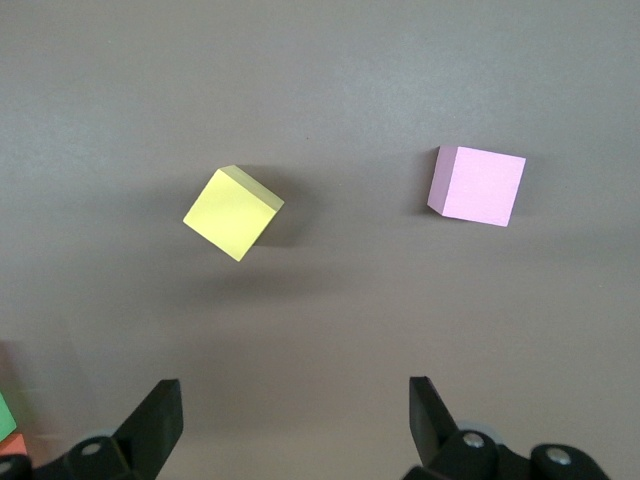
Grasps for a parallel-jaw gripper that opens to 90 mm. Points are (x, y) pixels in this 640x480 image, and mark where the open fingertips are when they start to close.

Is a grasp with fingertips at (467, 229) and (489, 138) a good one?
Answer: Yes

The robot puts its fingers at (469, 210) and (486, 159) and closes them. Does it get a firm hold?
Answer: No

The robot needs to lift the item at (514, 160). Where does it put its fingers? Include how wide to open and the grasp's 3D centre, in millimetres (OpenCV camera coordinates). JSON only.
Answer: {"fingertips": [[460, 226], [474, 137]], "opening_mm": 82, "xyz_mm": [135, -54, 358]}

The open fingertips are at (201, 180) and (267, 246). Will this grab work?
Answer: Yes

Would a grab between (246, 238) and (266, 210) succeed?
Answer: No

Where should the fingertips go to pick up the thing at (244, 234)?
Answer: [[200, 183], [273, 236]]

